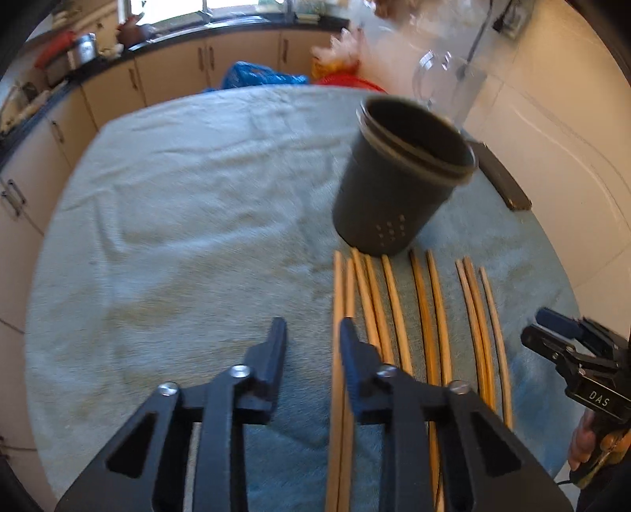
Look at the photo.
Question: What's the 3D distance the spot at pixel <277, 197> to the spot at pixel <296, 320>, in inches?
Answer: 4.4 in.

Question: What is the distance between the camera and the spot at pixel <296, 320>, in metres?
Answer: 0.158 m.

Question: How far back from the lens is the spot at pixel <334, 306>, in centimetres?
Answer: 16.5 cm.

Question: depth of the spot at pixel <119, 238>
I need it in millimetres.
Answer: 167 mm.

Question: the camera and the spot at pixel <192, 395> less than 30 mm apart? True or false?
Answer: False.

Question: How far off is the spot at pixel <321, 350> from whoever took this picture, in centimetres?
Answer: 15.0 cm.

